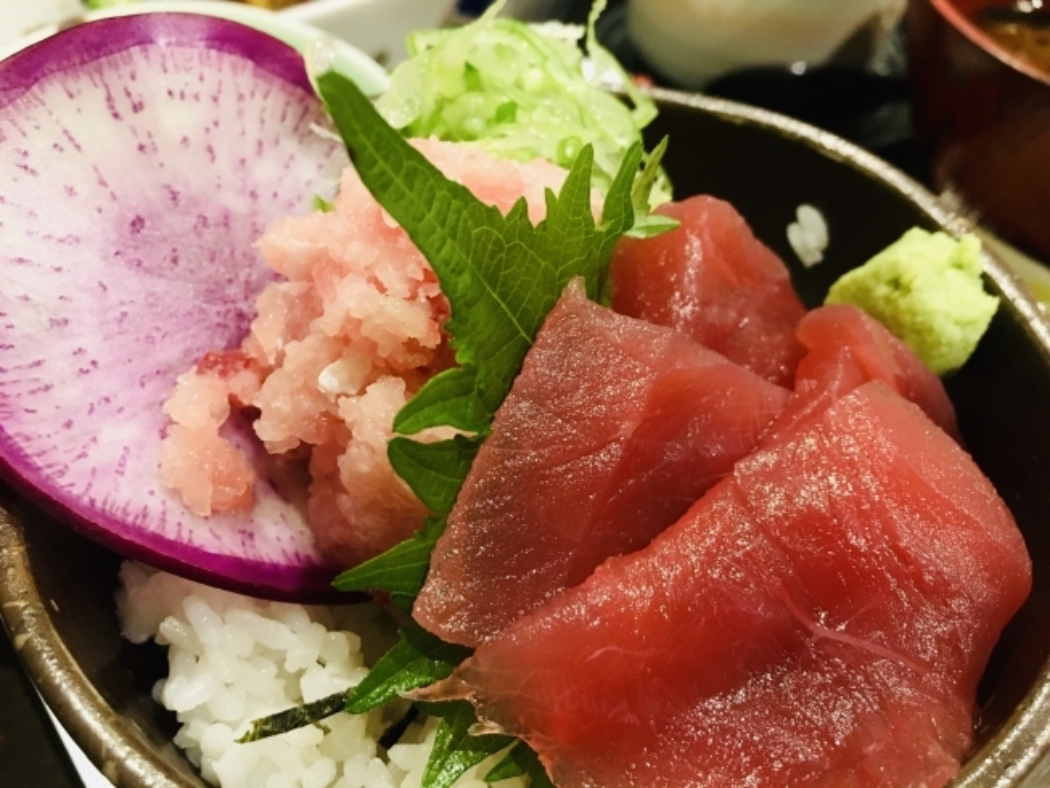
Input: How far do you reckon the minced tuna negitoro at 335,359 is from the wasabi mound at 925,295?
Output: 3.1 inches
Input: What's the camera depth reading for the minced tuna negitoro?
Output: 7.1 inches
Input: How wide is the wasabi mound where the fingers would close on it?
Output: 0.8 inches
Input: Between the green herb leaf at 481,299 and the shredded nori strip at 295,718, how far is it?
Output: 2.2 inches
